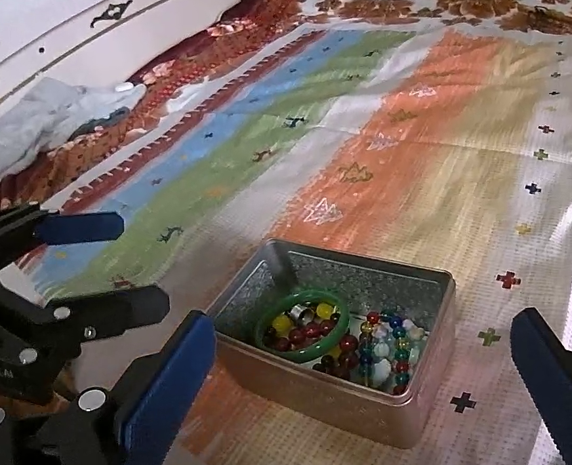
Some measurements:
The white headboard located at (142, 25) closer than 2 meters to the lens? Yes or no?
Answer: yes
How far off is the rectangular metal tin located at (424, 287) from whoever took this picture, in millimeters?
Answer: ~241 millimeters
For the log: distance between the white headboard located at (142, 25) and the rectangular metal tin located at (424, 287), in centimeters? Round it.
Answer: ~113 centimeters
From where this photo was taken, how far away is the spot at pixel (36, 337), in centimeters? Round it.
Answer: ~12 centimeters
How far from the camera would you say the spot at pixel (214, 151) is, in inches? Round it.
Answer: ~22 inches
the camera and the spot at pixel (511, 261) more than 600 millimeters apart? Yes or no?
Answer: no
